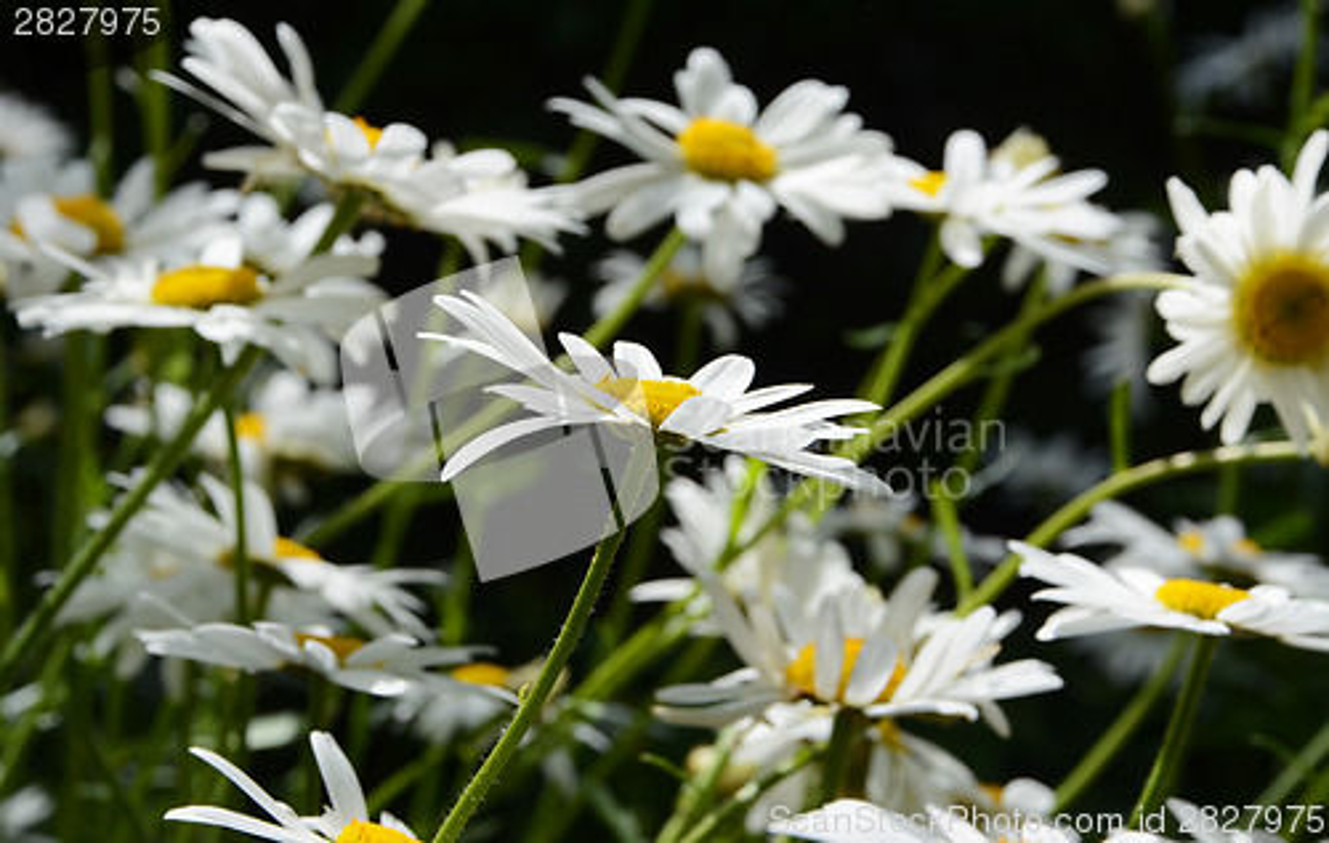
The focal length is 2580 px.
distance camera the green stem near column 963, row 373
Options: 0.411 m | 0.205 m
0.411 m
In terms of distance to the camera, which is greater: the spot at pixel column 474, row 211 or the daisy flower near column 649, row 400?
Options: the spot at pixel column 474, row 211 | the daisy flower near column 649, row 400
the spot at pixel column 474, row 211
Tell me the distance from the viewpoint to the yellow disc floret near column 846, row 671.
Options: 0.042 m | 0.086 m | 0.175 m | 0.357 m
0.357 m
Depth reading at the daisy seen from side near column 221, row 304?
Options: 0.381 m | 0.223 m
0.381 m
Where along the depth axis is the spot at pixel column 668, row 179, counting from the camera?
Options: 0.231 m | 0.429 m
0.429 m
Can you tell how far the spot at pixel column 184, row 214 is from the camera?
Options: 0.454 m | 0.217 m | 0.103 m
0.454 m
